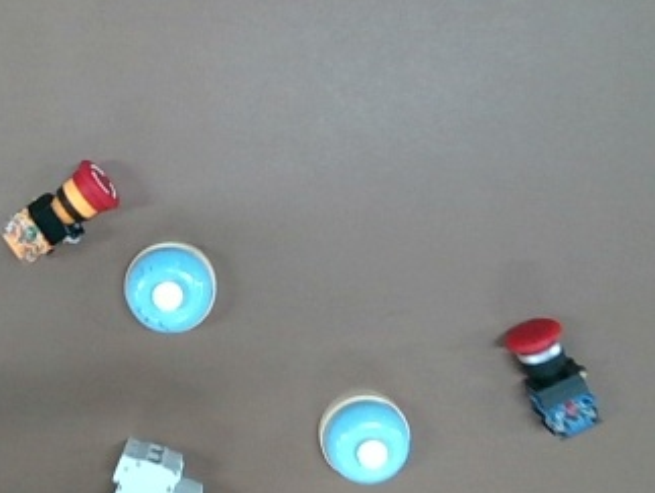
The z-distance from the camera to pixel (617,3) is 55.5 cm.
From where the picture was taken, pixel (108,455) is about 55.8 cm away.
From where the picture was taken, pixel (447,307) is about 57.0 cm away.
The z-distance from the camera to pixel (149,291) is 51.1 cm.
